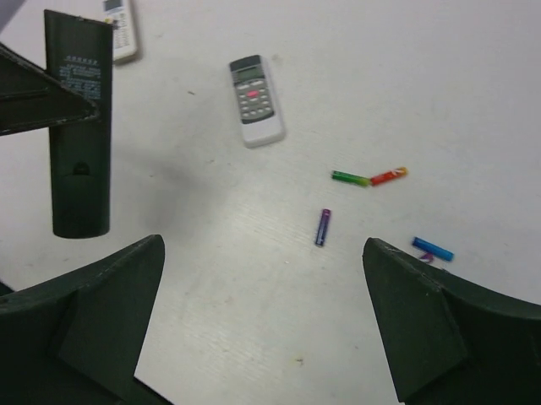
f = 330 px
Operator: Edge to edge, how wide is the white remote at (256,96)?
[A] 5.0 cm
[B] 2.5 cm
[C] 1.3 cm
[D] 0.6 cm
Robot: A
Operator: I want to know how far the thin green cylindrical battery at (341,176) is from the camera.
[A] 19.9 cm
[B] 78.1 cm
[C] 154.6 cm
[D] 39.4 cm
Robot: D
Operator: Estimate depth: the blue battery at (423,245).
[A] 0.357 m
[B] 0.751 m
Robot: A
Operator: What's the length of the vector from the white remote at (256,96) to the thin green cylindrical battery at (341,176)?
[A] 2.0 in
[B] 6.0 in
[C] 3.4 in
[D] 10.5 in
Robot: B
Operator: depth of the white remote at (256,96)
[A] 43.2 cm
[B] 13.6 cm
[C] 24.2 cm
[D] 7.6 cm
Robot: A
